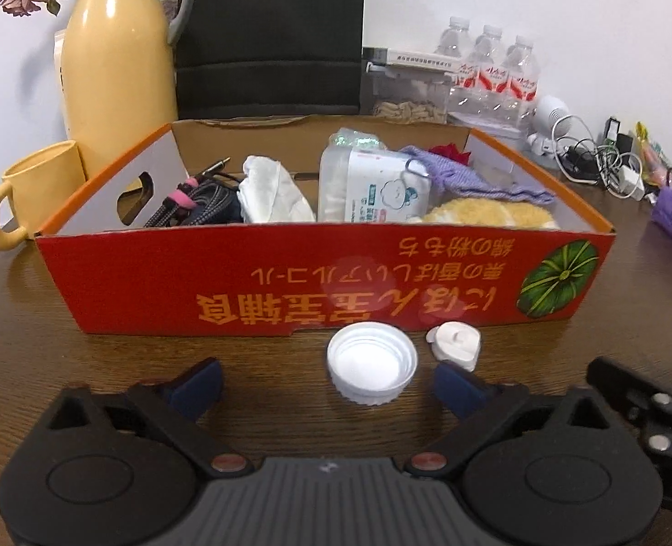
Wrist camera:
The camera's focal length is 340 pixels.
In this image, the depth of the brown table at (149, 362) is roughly one hundred fifty-seven millimetres.
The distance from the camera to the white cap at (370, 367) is one hundred forty-nine millimetres.
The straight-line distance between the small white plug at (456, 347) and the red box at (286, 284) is ninety-one millimetres.
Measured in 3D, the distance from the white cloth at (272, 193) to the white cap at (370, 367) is one hundred thirteen millimetres.
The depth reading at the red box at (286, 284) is one hundred fifty-one millimetres.
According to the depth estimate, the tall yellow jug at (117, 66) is two hundred forty-six millimetres from the camera.
